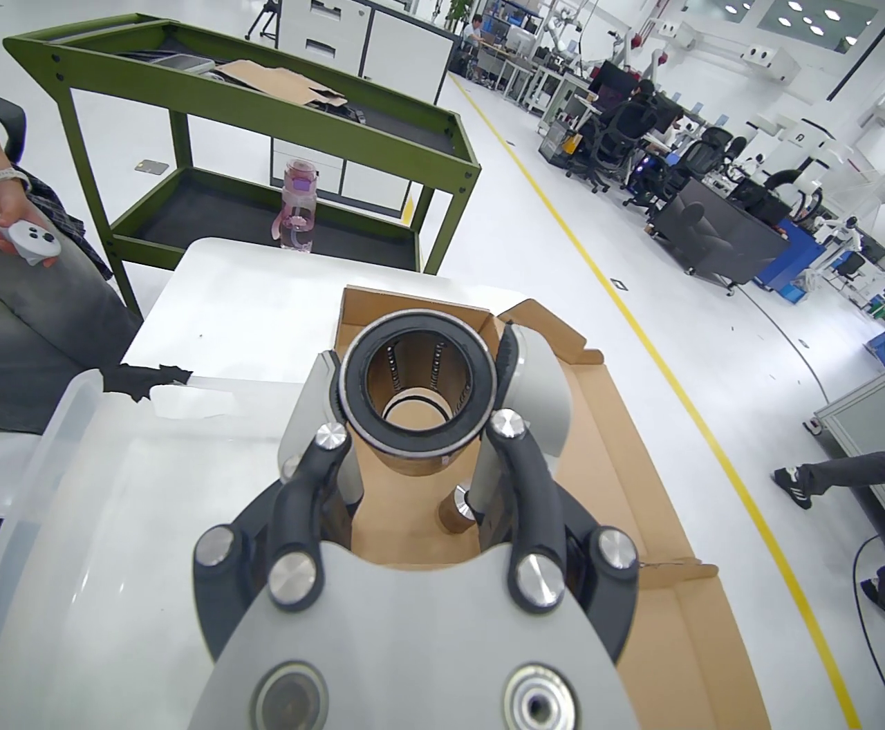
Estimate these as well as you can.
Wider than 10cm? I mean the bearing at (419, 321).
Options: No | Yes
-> No
